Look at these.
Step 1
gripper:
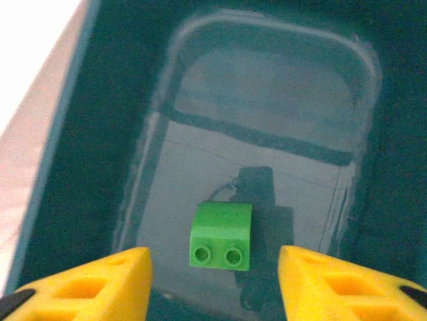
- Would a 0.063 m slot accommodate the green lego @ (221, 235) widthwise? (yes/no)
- yes
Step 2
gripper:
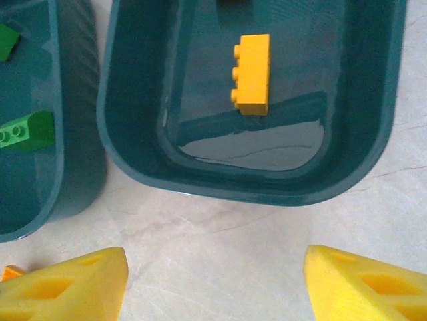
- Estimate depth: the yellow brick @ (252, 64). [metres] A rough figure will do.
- 0.18 m
